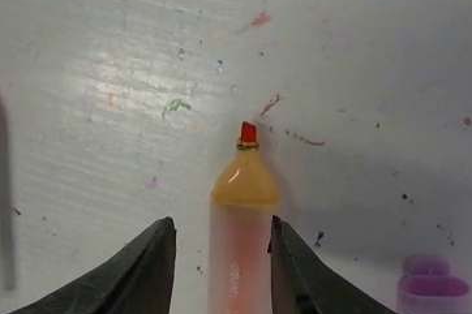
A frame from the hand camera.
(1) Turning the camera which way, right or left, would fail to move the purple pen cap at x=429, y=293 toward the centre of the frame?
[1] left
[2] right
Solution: [1]
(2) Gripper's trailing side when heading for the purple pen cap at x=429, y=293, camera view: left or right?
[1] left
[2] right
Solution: [1]
